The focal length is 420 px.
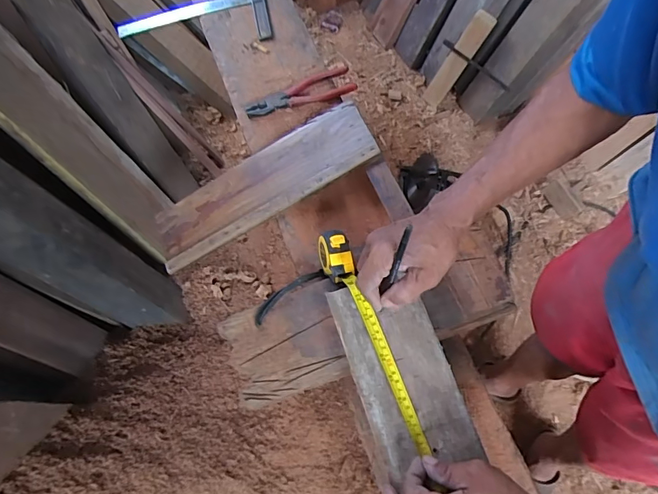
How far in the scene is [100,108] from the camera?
91.3 cm

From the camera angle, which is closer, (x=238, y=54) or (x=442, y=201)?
(x=442, y=201)

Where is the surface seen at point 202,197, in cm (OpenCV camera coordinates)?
(-21.2, -8.3, 70.7)

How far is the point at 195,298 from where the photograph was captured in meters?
0.956

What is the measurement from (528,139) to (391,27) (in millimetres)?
1220

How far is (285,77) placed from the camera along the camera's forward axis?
0.745 m

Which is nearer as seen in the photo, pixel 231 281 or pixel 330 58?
pixel 231 281

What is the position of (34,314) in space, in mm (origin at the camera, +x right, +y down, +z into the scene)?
(-516, 118, 739)

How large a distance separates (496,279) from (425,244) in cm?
18.9

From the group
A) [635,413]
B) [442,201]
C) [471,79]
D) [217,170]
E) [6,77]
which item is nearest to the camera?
[442,201]

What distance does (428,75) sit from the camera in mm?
1443

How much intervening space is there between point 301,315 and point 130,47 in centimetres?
94.5

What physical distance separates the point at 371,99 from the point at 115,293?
1025 mm

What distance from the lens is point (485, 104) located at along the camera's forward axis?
134.5cm

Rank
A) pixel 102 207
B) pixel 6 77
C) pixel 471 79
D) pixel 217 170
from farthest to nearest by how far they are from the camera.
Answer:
pixel 471 79 > pixel 217 170 > pixel 102 207 > pixel 6 77

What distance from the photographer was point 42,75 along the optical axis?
777mm

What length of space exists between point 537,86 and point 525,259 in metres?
0.546

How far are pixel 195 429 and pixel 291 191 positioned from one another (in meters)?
0.462

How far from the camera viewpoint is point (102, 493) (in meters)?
0.634

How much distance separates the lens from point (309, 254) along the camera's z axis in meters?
0.634

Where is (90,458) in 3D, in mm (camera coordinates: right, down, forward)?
(-375, 331, 663)

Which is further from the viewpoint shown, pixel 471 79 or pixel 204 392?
pixel 471 79

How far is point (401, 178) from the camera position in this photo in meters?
1.320
